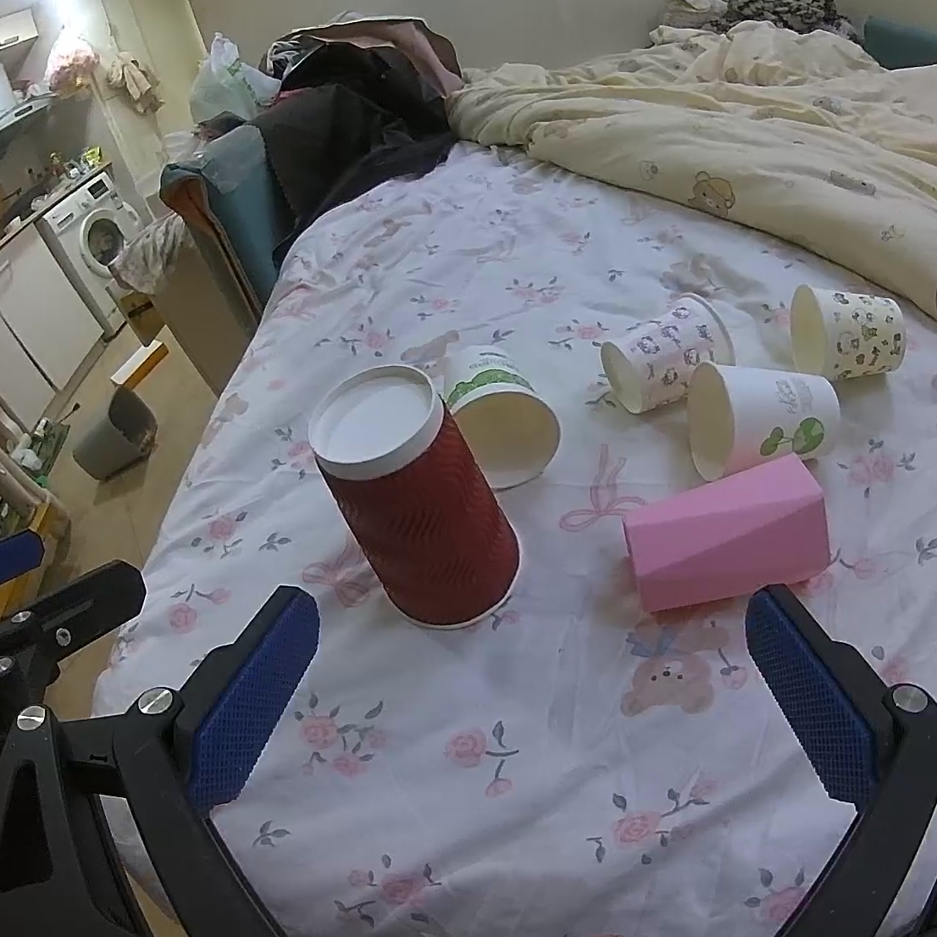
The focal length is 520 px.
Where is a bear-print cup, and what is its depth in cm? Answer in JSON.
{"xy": [648, 365], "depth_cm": 31.9}
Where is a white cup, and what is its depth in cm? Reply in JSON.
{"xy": [846, 335], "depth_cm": 28.6}
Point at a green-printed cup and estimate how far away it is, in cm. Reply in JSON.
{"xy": [512, 430], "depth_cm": 31.3}
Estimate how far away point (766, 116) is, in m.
0.618
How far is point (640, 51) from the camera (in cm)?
104.0
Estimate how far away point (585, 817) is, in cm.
18.1
